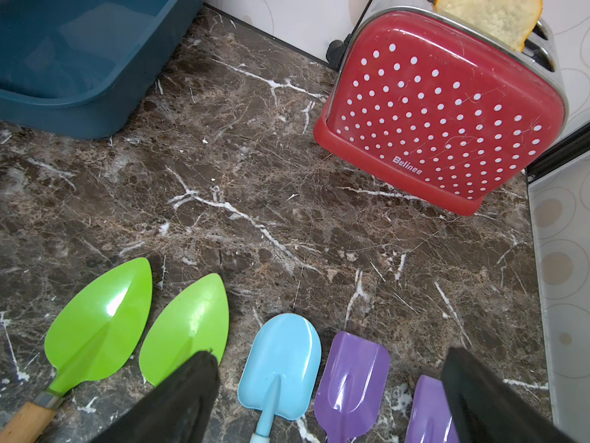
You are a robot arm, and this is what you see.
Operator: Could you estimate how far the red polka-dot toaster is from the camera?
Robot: About 0.281 meters
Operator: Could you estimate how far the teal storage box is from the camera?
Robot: About 0.236 meters
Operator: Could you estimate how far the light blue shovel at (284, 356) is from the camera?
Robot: About 0.255 meters
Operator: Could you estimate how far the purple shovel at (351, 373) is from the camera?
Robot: About 0.259 meters
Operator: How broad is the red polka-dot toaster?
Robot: About 0.238 meters
